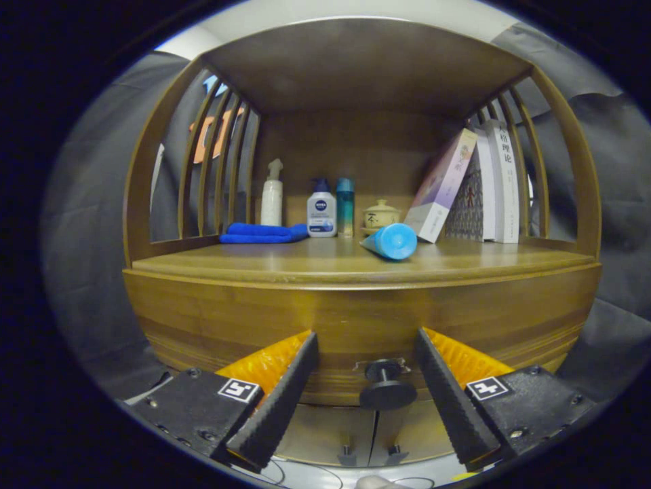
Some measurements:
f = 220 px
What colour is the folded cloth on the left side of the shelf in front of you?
The folded cloth is bright blue.
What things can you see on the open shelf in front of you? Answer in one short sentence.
The shelf holds a folded cloth, several bottles, a tube, a small lidded pot and some books.
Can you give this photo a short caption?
Gripper facing a wooden cabinet
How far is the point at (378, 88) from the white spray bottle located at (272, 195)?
The estimated distance from the white spray bottle located at (272, 195) to the point at (378, 88) is 0.359 m.
